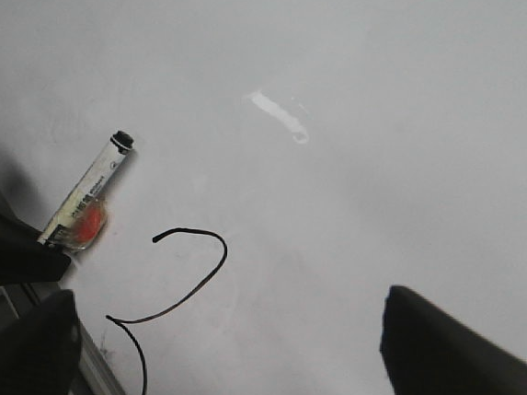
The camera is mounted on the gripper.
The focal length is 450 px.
The marker lies to the gripper's left.
Counting only the direction the gripper points, the marker is ahead of the jaw tips by 21.2 cm.
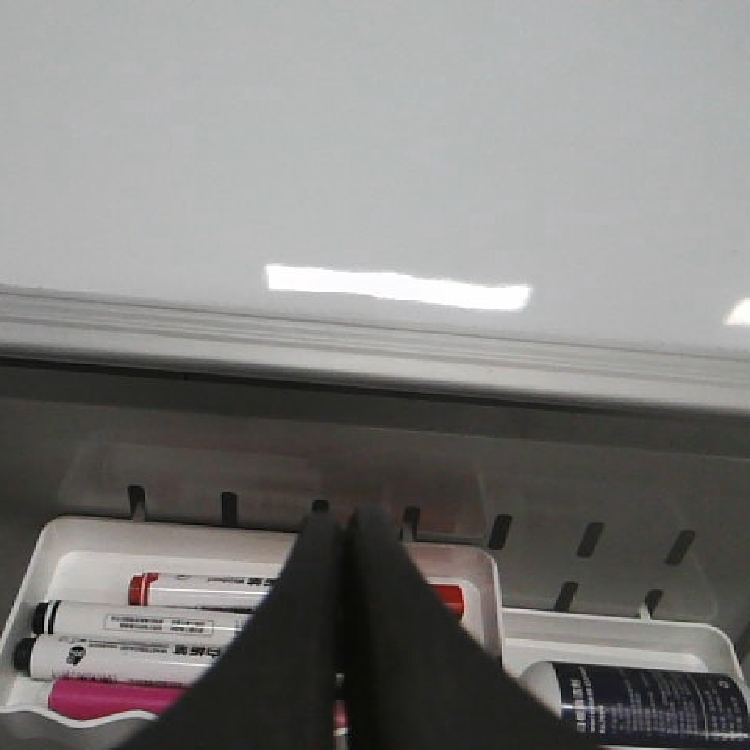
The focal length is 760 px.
The dark blue bottle located at [650, 708] lies to the gripper's right.
Counting only the direction the gripper points, the small white plastic tray located at [19, 641] is ahead of the jaw tips by 15.1 cm.
